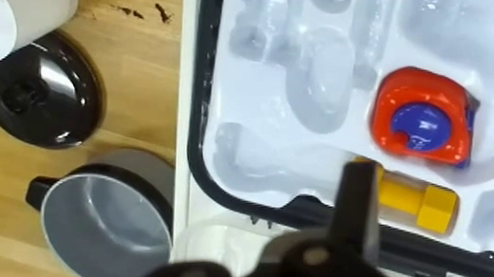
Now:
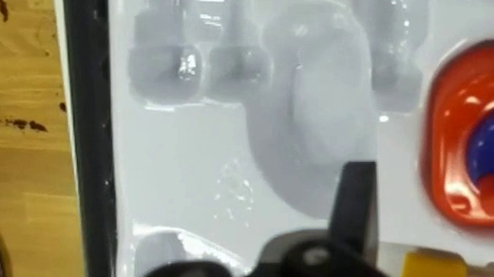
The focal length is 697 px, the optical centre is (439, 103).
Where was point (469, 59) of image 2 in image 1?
[402, 75]
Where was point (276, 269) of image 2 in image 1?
on the gripper
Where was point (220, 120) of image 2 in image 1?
[272, 74]
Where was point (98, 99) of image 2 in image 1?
[209, 47]
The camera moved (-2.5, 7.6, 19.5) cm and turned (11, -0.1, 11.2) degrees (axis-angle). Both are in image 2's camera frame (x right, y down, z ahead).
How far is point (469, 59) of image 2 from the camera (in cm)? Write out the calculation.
Same point in image 1: (402, 75)
Lens distortion: small
Corrected for the turn = (402, 75) rotated by (-11, 0.1, -11.2) degrees = (411, 217)
Shift in y = 217 − 59 = 158 px
Pixels from centre = 217 − 103 = 114 px
Depth = (focal length × move down − pixels from centre × move ahead) / shift = (697 × 7.6 − 114 × 19.5) / 158 = (5297.2 − 2223) / 158 = 3074.2 / 158 = 19.5 cm
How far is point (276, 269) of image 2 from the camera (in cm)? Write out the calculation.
Same point in image 1: it moves with the camera, so can't triangulate
Estimated depth ≈ 11.4 cm
